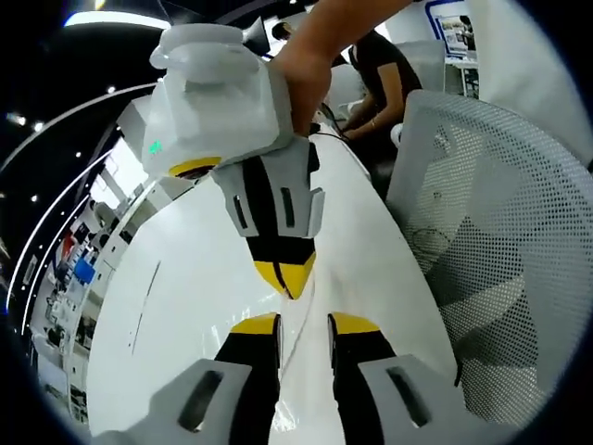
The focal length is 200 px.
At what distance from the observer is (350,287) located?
21.3 cm

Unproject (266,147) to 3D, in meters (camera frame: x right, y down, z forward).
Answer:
(-0.019, -0.040, 0.098)

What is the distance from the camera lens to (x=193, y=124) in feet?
0.189

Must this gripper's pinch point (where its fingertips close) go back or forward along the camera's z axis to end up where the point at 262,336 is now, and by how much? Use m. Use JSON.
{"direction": "back", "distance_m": 0.042}

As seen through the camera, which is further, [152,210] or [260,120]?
[152,210]

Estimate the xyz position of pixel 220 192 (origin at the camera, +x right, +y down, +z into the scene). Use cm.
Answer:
(-26.8, -10.1, 59.9)

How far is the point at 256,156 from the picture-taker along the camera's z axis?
135 millimetres

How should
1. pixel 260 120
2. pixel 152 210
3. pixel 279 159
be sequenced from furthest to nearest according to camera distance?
1. pixel 152 210
2. pixel 279 159
3. pixel 260 120

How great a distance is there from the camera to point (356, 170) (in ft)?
1.214

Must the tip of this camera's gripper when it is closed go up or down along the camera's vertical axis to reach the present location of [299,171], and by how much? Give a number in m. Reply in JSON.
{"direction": "up", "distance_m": 0.082}

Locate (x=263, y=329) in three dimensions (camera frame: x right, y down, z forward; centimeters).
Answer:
(-2.0, 5.4, 8.9)

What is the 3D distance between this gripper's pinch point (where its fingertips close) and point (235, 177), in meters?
0.097

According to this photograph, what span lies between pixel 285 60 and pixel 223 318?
12.26 inches

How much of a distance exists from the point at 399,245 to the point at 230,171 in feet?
0.676

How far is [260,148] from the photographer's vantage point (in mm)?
95

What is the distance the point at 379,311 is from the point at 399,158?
19.8cm

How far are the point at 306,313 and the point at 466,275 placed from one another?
19.5 cm

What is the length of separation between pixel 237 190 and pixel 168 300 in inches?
14.22

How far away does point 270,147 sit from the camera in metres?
0.100

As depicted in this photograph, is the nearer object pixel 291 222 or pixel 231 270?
pixel 291 222

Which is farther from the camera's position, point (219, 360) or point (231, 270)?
point (231, 270)

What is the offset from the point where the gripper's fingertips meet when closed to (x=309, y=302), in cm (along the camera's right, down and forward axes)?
(1.1, 4.5, 9.7)

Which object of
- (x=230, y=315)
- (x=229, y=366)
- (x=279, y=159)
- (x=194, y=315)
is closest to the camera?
(x=229, y=366)

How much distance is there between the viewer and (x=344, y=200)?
1.059ft

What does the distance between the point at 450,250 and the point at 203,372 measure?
0.259 meters

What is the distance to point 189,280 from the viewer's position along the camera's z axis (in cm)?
34.5

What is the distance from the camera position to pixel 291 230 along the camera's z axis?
0.445ft
